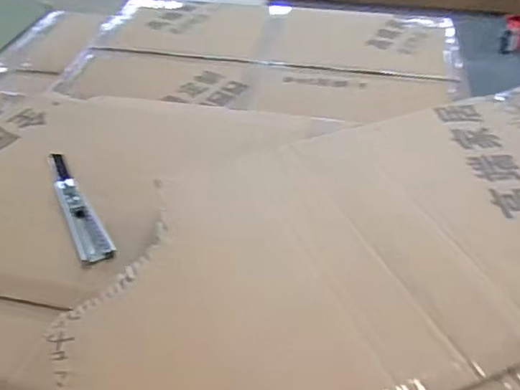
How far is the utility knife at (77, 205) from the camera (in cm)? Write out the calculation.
Edge pixels: (57, 153), (101, 261)
True size across the view ≈ 13.6 cm
Size in pixels = √((101 - 57)² + (261 - 153)²) = 117 px
Focal length ≈ 560 px
Distance from the camera = focal length · true size / size in pixels = 560 · 13.6 / 117 = 65.1 cm
